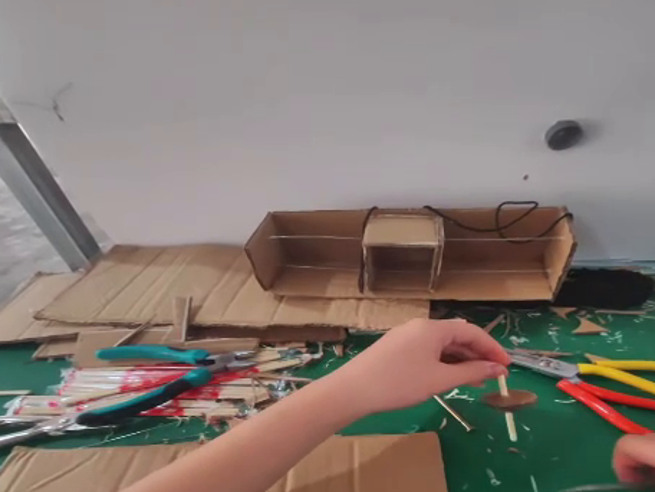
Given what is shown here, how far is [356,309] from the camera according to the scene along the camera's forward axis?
45.1cm

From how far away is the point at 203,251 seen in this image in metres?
0.623

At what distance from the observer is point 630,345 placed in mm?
386

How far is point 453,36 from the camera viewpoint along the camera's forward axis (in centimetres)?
65.4

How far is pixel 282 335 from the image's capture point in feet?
1.515

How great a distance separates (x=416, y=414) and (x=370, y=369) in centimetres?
12.4

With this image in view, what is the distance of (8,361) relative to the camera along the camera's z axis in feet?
1.603

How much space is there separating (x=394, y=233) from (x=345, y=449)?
0.263 meters

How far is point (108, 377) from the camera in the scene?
43.1 cm

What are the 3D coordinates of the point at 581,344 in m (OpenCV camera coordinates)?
(0.246, 0.121, 0.398)

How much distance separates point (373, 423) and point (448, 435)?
0.064m

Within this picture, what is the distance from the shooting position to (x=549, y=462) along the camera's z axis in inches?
10.29

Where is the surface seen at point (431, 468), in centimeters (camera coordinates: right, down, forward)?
(7.1, 19.9, 26.7)

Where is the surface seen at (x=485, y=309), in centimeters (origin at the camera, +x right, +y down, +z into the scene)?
(17.4, 8.8, 47.8)

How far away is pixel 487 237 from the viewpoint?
0.466m
